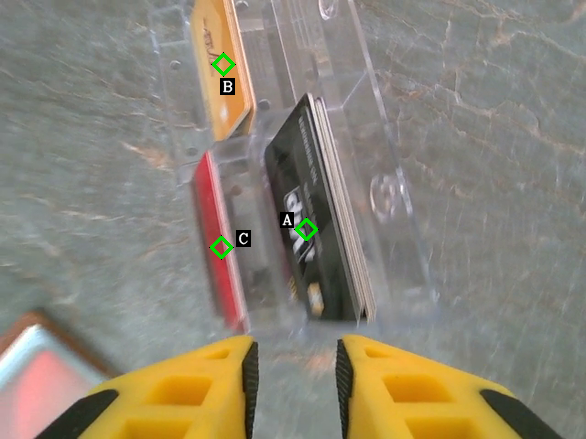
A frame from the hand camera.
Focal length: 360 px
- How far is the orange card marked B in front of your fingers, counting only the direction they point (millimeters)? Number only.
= 128
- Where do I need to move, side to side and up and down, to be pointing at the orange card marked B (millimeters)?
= 37 to the left, then 63 up
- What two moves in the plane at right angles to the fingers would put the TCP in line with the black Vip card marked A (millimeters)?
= 4 to the right, then 2 up
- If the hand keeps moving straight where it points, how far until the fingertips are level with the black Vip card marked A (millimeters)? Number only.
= 65
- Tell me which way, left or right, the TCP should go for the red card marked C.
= left
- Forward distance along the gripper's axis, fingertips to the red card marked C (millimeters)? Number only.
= 84
